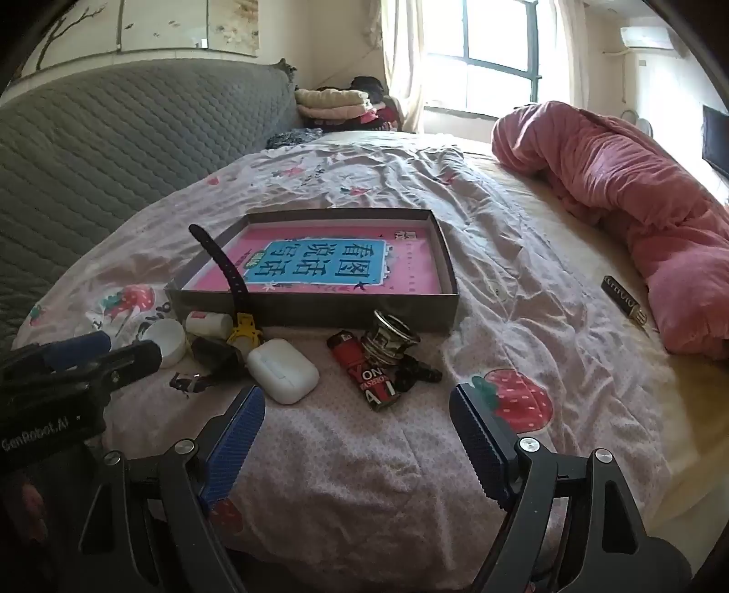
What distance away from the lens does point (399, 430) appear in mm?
177

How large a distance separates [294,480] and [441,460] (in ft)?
0.30

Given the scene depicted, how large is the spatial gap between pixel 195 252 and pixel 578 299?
551mm

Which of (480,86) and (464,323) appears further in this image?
(480,86)

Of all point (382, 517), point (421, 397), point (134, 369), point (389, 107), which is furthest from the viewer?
point (389, 107)

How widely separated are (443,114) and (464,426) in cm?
306.2

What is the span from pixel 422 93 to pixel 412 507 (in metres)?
2.81

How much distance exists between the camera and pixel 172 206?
57.3 cm

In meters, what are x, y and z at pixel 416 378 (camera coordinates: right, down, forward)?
(0.044, 0.050, 0.209)

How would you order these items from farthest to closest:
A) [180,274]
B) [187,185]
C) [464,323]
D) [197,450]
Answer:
[187,185] → [180,274] → [464,323] → [197,450]

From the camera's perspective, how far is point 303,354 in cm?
23.8

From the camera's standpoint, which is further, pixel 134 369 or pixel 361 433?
pixel 361 433

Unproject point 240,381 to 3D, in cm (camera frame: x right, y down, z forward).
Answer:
(-9.9, 5.6, 21.5)

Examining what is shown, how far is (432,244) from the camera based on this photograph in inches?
14.11

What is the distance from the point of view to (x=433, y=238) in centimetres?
36.3

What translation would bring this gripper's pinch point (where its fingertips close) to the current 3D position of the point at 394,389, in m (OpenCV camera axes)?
(0.025, 0.019, 0.070)

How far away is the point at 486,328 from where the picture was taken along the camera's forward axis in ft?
0.74

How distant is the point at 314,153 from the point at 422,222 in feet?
2.13

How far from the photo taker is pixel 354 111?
5.090 feet

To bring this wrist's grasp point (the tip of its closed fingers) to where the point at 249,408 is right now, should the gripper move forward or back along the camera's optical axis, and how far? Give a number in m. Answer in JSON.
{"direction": "back", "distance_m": 0.032}

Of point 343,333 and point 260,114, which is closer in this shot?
point 343,333

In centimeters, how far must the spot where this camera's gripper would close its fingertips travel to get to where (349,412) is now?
7.5

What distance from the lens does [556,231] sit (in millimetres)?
453

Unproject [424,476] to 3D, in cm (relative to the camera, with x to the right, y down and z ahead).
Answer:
(3.9, 9.9, 14.7)

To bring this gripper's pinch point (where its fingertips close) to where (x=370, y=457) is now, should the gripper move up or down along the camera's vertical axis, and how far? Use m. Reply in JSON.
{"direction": "down", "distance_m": 0.052}

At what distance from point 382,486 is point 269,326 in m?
0.18

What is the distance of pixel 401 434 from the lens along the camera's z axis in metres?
0.17
